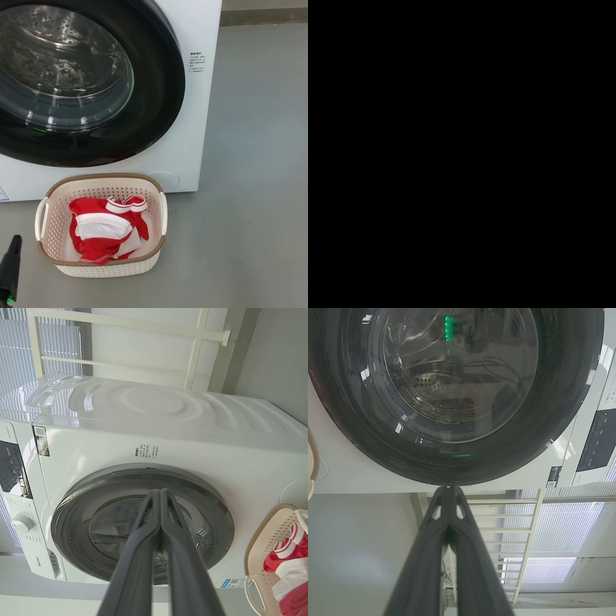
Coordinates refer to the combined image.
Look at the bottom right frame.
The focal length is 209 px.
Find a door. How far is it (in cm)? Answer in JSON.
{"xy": [353, 415], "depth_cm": 40.5}
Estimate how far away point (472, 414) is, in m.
0.451
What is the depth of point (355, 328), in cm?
33.5
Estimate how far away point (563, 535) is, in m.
2.204
